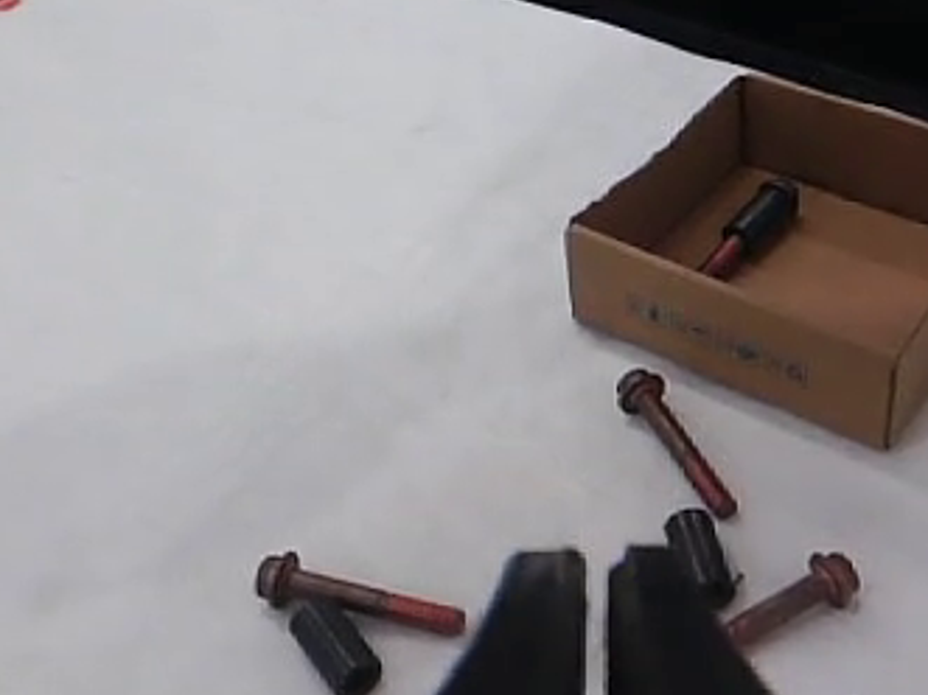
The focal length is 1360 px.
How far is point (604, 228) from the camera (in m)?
0.572
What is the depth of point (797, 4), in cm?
77.5
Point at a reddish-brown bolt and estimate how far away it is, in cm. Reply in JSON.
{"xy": [281, 581], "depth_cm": 47.5}
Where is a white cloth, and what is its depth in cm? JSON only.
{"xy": [152, 278], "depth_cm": 61.9}
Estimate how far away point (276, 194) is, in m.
0.662
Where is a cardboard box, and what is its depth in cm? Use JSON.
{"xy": [881, 194], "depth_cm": 62.2}
